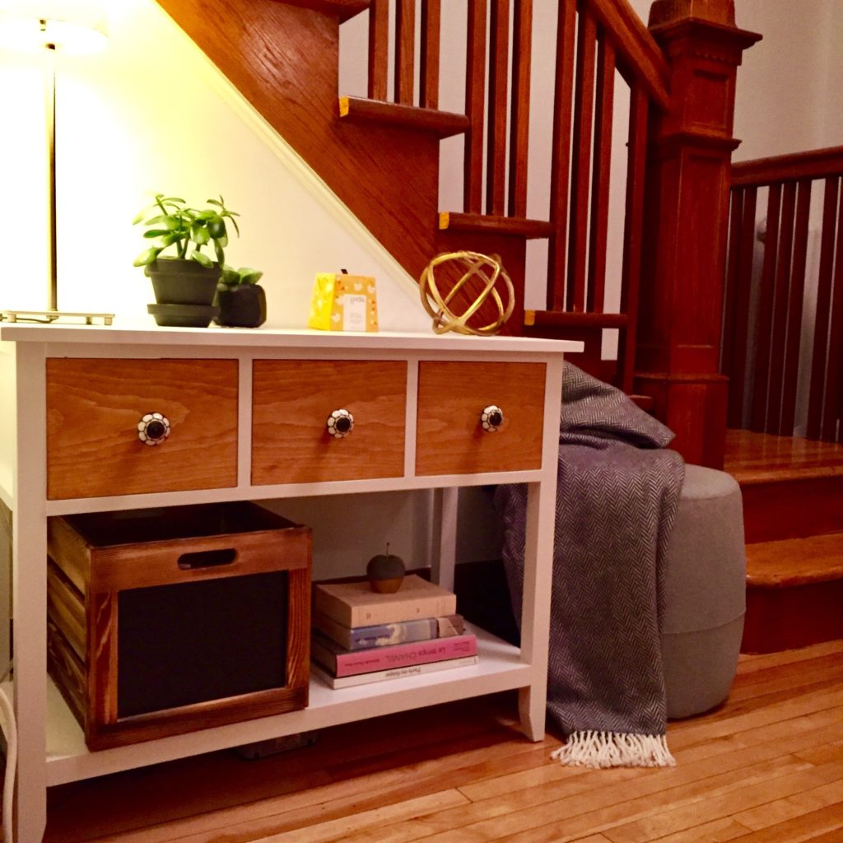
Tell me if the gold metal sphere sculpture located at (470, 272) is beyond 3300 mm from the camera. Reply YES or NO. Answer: NO
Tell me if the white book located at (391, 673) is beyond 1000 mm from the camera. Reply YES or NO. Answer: YES
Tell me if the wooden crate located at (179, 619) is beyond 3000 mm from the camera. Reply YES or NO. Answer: NO
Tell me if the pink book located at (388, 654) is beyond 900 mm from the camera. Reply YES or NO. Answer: YES
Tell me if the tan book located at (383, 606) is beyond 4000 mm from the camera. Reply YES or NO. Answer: NO
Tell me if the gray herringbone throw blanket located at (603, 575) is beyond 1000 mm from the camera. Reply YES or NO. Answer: YES
